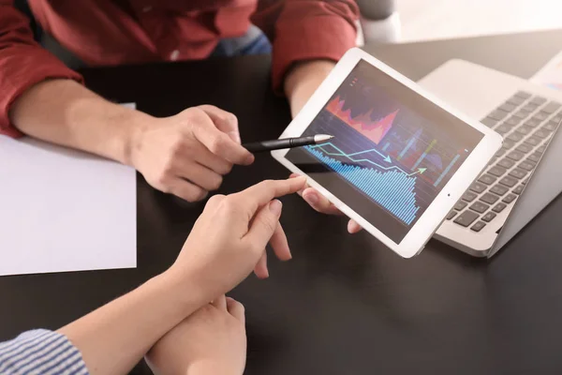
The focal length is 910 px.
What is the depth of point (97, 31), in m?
1.309
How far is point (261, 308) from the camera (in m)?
0.920
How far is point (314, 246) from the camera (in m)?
0.975
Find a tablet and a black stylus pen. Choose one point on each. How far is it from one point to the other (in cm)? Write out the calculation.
Tablet: at (388, 152), depth ≈ 95.4 cm
Black stylus pen: at (287, 142), depth ≈ 101.1 cm
Difference across the image ≈ 10.6 cm
Depth difference = 101.1 − 95.4 = 5.7 cm
Distance = √(difference across the image² + depth difference²) = √(10.6² + 5.7²) = 12.0 cm
